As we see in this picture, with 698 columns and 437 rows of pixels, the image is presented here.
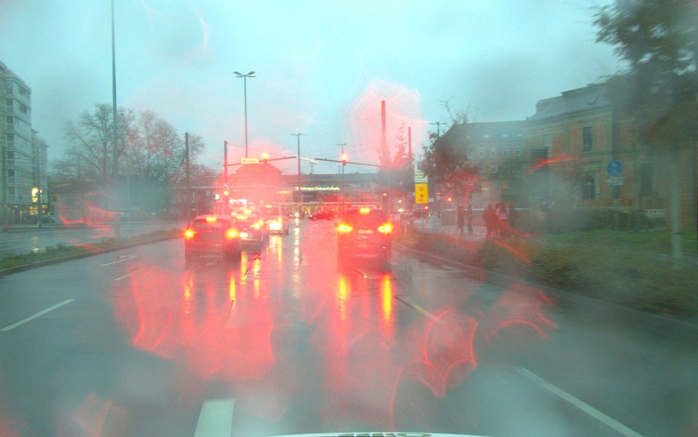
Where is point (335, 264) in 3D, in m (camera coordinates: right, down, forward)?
(-0.62, 1.51, 18.88)

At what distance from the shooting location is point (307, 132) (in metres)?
51.2

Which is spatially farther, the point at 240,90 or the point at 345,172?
the point at 240,90

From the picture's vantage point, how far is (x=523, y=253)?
45.2ft

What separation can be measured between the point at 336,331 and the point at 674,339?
16.6 ft

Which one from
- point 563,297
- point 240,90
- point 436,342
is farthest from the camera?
point 240,90

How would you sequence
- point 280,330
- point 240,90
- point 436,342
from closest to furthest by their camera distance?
point 280,330, point 436,342, point 240,90

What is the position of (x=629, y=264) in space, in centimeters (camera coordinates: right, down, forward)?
(484, 83, 1035)

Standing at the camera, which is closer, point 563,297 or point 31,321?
point 31,321

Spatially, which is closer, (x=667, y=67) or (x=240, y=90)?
(x=667, y=67)

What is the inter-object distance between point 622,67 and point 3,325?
32.5 feet

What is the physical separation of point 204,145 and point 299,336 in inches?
1766

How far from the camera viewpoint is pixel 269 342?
7182mm

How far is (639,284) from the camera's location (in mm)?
9497

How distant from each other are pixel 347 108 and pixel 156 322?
19.4 meters

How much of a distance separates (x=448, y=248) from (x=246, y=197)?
32.0m

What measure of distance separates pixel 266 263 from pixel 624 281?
43.2 metres

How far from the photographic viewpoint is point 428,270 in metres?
26.8

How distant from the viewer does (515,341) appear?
7.30 m

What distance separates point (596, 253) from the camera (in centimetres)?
1130

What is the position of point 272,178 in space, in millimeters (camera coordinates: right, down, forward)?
(-7146, -3024, 51225)

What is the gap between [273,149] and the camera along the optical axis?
5106cm

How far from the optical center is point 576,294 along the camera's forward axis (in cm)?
1092
